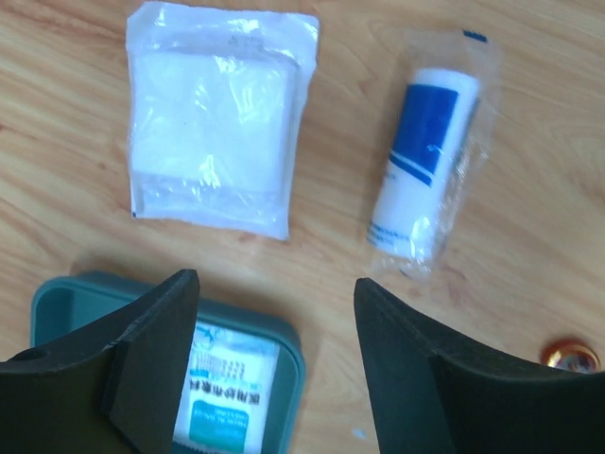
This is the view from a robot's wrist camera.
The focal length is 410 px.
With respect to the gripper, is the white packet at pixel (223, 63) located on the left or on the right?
left

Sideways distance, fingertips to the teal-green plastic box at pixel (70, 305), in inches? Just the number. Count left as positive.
5.1

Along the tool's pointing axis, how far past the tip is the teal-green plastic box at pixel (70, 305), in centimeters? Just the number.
4.3

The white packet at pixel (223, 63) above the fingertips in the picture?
yes

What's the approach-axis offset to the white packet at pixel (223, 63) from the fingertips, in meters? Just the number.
0.108

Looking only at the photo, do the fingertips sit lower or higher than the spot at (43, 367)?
higher

